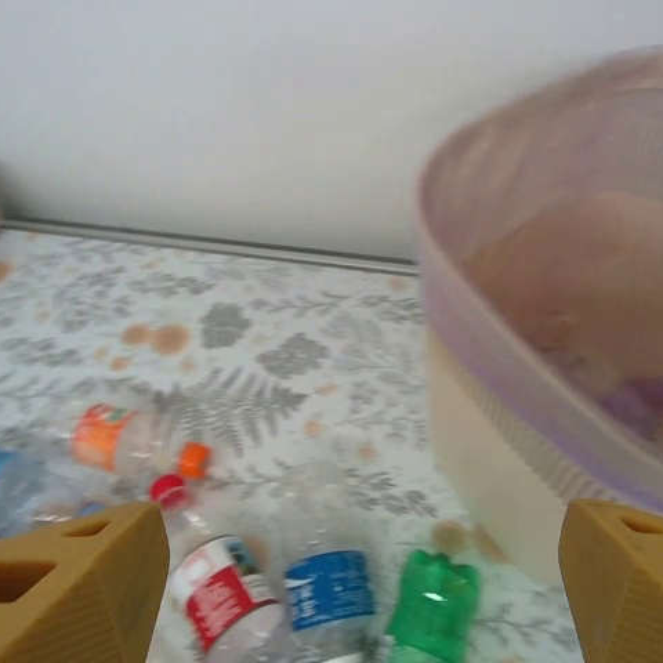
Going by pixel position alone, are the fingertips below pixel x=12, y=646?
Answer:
No.
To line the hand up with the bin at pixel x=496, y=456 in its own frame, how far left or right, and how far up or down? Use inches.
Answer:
Right by 3.2 inches; down by 5.5 inches.
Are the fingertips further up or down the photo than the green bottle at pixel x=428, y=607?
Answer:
Up.
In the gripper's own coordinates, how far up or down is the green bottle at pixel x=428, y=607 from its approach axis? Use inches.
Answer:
Down by 11.0 inches.
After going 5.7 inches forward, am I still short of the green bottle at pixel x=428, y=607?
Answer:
Yes.
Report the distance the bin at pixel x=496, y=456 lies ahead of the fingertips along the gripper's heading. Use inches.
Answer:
7.4 inches.
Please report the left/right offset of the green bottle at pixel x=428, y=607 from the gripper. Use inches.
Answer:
Right by 1.9 inches.
